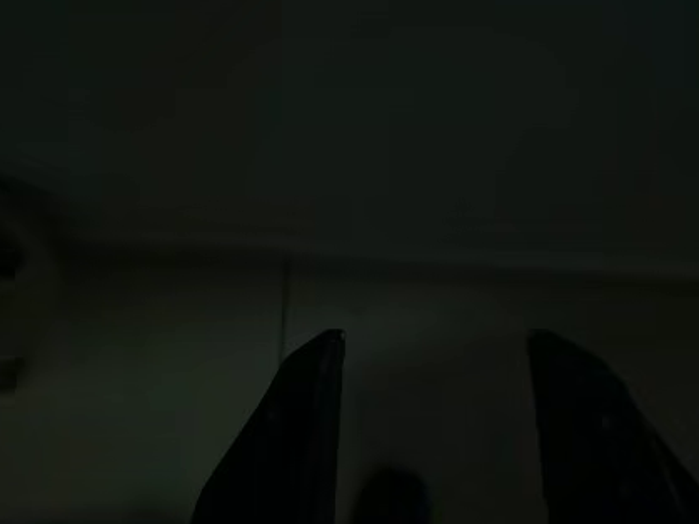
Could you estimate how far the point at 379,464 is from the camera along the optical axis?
629 mm

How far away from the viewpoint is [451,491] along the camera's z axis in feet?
2.045

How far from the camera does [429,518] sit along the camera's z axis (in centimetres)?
61.7

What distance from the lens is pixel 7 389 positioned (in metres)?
0.631

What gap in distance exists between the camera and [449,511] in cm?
61.9
